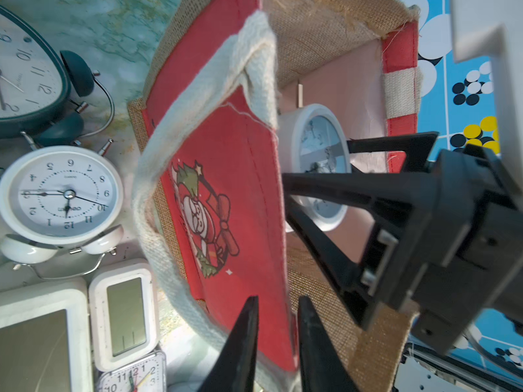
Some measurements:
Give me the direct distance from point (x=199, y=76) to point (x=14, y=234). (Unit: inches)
Approximately 8.1 inches.
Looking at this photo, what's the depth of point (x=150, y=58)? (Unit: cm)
26.9 centimeters or so.
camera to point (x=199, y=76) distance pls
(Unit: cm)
I'd say 8.8 centimeters.
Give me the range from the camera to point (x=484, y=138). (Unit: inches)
16.9 inches or so.
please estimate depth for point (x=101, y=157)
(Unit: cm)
I'd say 20.1 centimeters.
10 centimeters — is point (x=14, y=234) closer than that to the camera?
No.
